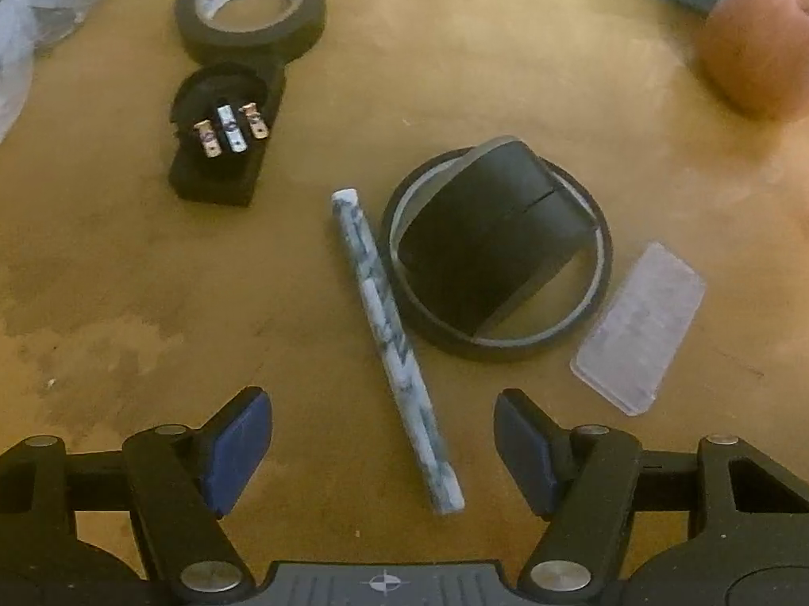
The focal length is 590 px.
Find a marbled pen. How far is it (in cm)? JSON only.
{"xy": [394, 349], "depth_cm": 19.2}
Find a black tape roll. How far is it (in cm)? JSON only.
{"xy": [251, 4], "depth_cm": 26.7}
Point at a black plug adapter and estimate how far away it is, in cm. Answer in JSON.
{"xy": [223, 143], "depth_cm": 19.8}
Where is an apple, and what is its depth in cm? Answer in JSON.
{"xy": [771, 44], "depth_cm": 22.3}
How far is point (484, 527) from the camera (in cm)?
18.4
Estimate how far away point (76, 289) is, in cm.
21.0
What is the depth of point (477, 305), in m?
0.179
